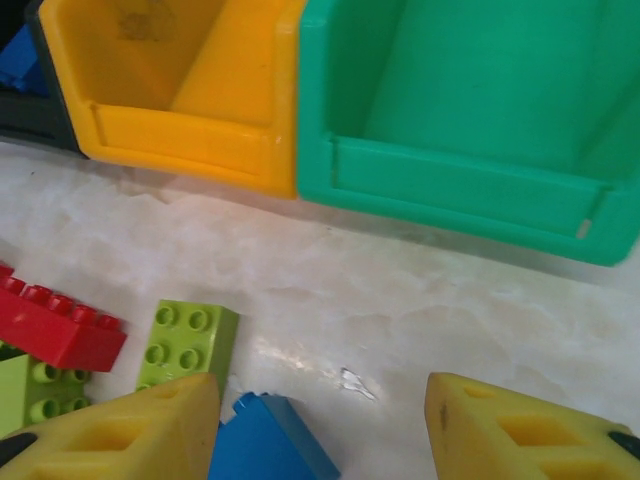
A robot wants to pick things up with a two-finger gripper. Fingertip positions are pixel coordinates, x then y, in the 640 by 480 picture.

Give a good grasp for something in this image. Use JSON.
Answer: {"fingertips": [[138, 341], [260, 351]]}

